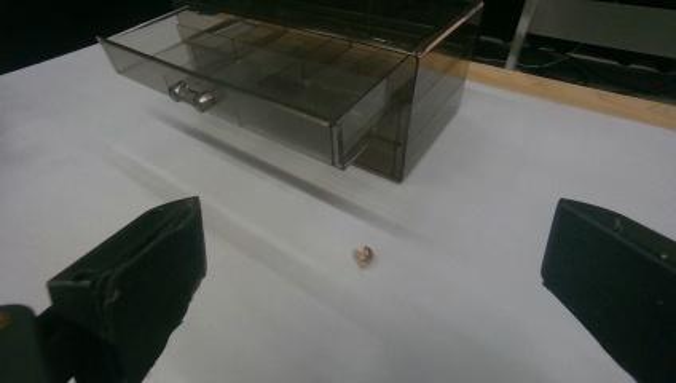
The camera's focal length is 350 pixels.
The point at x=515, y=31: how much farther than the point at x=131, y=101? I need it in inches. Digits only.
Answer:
43.7
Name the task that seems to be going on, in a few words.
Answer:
Putting a small item in a drawer
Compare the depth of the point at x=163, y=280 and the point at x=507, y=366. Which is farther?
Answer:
point at x=507, y=366
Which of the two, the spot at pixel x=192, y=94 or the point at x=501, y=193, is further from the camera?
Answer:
point at x=501, y=193
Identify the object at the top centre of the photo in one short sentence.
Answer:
It is a tinted, transparent storage box with its drawer pulled open.
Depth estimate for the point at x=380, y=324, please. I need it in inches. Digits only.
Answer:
7.8
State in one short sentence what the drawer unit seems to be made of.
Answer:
It seems to be made of smoky, see-through plastic.
